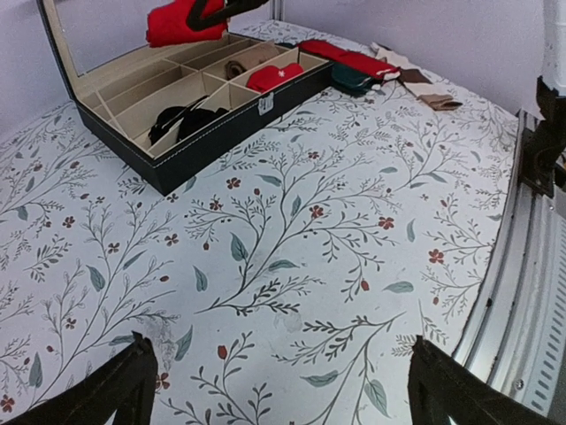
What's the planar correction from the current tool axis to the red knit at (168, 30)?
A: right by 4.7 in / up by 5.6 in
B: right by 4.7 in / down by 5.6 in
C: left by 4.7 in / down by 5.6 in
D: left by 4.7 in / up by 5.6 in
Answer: D
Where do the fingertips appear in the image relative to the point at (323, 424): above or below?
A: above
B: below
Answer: A
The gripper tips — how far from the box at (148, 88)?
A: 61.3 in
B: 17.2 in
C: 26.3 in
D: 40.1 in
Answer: B
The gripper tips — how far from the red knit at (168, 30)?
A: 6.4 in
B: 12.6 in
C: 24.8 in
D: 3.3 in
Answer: B
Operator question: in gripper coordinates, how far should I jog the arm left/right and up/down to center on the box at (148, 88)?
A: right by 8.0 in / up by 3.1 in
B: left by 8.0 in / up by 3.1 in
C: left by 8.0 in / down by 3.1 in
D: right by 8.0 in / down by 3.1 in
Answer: B
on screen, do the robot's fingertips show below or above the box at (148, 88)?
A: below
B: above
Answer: A
